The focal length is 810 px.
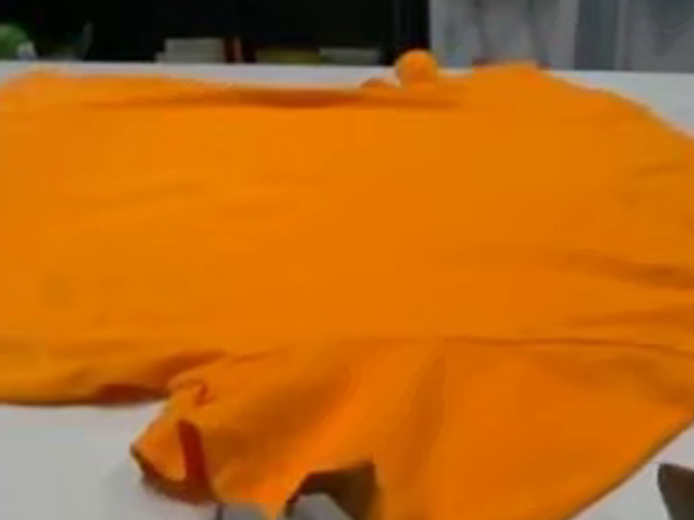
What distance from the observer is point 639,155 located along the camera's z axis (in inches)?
18.67

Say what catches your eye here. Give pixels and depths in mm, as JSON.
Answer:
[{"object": "T-shirt", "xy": [252, 230], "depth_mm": 412}]

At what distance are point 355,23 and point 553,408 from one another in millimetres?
1884

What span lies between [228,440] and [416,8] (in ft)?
6.071

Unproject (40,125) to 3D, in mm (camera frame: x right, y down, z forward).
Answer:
(-202, -90, 590)

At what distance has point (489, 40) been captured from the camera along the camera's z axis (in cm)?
163.7

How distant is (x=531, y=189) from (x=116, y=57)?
6.388ft

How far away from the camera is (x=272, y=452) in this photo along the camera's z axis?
0.246 m

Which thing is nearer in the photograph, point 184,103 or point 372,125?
point 372,125

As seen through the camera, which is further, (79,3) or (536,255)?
(79,3)

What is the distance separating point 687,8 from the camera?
183.2 centimetres

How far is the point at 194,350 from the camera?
309 millimetres

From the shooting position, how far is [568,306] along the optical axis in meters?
0.318

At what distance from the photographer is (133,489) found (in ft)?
0.803

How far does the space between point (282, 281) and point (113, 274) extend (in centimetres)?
7.5

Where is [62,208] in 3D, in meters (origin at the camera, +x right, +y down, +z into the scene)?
(-0.145, -0.026, 0.453)

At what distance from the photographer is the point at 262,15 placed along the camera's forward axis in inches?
81.67

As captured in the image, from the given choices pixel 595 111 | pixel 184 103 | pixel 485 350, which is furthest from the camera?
pixel 184 103
